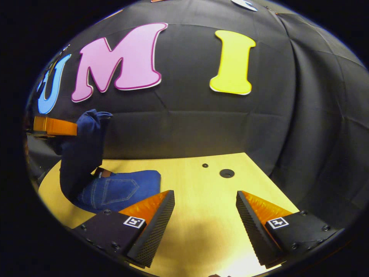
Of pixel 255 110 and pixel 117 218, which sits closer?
pixel 117 218

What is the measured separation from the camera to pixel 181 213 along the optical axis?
0.877 feet

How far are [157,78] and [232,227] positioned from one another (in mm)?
509

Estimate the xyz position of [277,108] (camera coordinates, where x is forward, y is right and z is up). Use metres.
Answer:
(0.404, 0.392, 0.152)

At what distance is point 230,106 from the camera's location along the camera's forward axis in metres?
0.40

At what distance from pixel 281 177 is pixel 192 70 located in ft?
2.34

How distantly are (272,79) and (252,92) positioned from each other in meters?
0.12

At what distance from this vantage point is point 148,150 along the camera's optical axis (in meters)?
0.49

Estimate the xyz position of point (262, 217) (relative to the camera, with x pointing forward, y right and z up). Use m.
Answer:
(0.069, 0.063, -0.077)

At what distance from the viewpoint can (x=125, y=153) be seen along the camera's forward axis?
492 millimetres

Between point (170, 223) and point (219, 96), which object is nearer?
point (170, 223)

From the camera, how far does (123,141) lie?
0.46 metres

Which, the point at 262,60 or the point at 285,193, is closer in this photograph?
the point at 262,60

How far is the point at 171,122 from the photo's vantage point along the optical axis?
430mm

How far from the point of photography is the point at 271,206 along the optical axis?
0.266 feet

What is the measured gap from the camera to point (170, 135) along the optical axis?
45.7 cm

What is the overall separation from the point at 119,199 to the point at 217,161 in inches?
15.35
